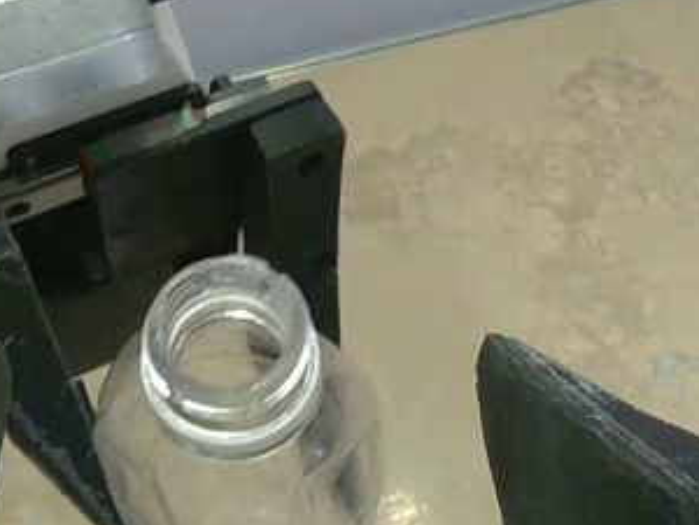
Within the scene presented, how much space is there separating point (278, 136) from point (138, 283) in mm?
62

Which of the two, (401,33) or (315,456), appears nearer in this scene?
(315,456)

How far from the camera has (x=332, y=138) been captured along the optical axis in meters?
0.219

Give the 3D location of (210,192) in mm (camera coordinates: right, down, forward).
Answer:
(-36, -18, 231)

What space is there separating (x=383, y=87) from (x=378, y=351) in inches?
9.89

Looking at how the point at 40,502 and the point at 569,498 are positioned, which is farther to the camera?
the point at 40,502

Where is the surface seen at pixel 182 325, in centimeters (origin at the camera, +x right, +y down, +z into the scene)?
(-2.9, 1.1, 15.6)

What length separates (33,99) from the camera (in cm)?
15.5

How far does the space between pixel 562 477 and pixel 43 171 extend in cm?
14.4

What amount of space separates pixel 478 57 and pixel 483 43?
2.1 centimetres

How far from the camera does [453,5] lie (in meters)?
0.810

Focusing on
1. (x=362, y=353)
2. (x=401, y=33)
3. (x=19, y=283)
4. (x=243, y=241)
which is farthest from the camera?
(x=401, y=33)

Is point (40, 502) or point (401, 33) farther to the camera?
point (401, 33)

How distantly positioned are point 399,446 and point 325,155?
1.029ft

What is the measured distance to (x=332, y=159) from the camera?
8.80 inches

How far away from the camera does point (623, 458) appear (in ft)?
0.316

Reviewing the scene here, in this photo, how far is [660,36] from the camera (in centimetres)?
73.6

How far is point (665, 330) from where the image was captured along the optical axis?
55.0 centimetres

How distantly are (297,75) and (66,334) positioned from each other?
522 mm

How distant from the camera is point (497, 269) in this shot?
23.17 inches

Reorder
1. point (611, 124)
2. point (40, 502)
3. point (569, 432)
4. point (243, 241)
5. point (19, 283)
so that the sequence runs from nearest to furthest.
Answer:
1. point (569, 432)
2. point (19, 283)
3. point (243, 241)
4. point (40, 502)
5. point (611, 124)

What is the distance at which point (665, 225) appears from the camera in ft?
1.985

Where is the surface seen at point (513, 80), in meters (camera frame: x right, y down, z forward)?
(0.123, -0.138, 0.712)
